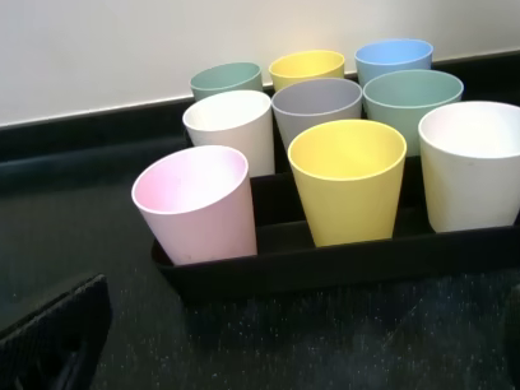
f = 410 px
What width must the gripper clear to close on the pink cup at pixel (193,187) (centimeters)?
7.1 centimeters
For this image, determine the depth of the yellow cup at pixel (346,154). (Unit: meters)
0.326 meters
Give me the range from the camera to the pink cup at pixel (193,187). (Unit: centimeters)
31.3 centimeters
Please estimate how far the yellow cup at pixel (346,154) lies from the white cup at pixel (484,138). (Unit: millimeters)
108 millimeters
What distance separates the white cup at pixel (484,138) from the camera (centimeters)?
31.8 centimeters
